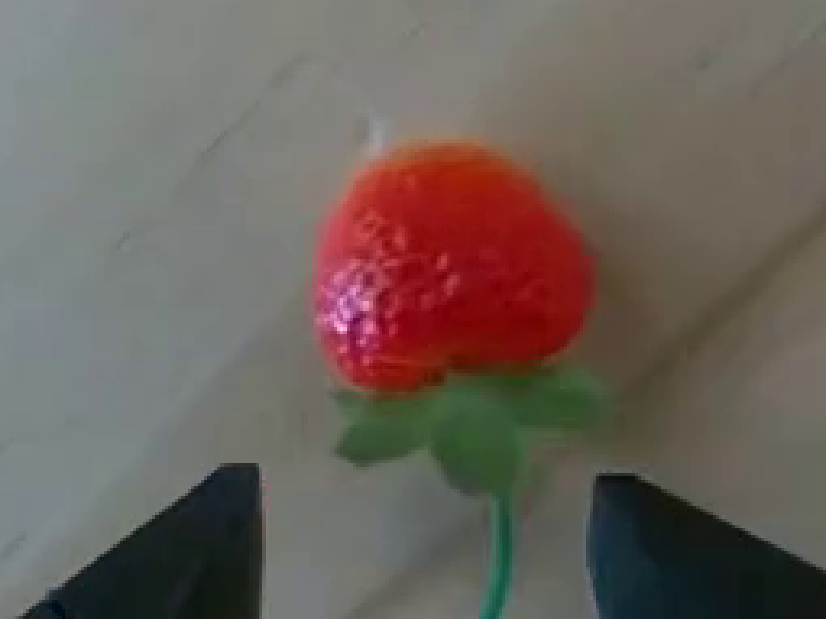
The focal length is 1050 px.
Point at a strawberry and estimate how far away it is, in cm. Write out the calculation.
Position in the image: (448, 290)
Endpoints: (346, 415), (601, 390)
Apparent span = √((601 − 346)² + (415 − 390)²) = 256 px
Physical span ≈ 2.6 cm
Depth = focal length × physical span / apparent span = 1050 × 2.6 / 256 = 10.7 cm
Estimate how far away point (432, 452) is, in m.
0.105
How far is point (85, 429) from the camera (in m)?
0.122
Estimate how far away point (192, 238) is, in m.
0.113
